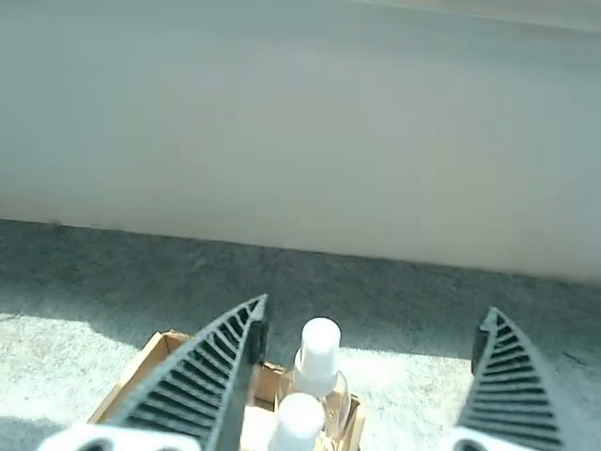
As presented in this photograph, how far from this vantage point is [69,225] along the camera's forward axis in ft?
1.419

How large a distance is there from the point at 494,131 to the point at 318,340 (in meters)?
0.240

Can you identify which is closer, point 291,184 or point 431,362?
point 431,362

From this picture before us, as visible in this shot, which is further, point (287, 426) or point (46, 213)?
point (46, 213)

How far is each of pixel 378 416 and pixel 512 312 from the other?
172 millimetres

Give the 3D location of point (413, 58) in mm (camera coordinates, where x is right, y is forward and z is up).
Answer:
(73, 302, 119)

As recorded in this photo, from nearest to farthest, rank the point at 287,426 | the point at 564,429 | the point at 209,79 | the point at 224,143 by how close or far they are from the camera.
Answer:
the point at 564,429
the point at 287,426
the point at 209,79
the point at 224,143

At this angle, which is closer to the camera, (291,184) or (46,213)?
(291,184)

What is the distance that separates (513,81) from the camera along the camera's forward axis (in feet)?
1.006

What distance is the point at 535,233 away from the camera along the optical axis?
0.399 m

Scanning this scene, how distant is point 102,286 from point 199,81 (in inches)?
7.81

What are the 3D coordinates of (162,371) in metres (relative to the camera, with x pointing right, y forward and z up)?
(-0.031, 0.090, -0.031)

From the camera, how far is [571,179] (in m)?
0.358

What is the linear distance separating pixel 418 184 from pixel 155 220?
0.838 feet

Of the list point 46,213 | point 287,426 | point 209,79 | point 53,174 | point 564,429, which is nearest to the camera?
point 564,429

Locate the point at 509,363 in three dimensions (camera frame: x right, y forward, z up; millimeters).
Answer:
(45, 97, -31)

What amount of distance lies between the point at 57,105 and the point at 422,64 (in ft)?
0.953

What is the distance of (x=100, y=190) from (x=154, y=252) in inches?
3.01

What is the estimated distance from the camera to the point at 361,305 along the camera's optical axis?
383 mm

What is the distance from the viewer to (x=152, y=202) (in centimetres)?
40.7

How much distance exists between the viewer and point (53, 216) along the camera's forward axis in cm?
42.7

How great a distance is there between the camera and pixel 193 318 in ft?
1.175

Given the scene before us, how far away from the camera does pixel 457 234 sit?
0.407 meters
